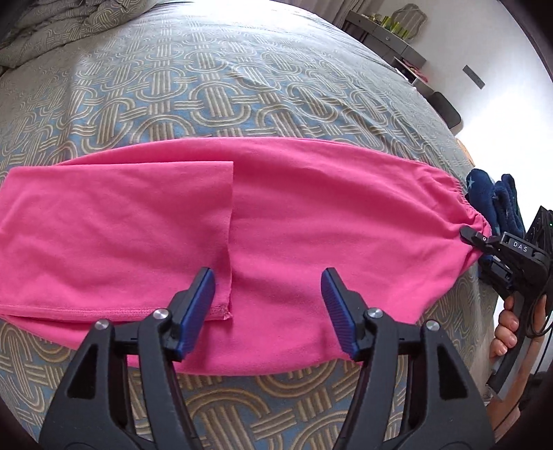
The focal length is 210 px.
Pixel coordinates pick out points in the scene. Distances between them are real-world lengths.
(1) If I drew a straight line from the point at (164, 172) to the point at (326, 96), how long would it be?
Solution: ~10.5 inches
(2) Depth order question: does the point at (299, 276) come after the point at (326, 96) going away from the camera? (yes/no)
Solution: No
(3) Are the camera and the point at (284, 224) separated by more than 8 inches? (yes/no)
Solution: No
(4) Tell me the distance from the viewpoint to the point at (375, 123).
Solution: ~11.3 inches
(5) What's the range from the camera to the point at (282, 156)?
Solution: ~6.6 inches
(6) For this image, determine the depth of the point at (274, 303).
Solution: ~5.1 inches
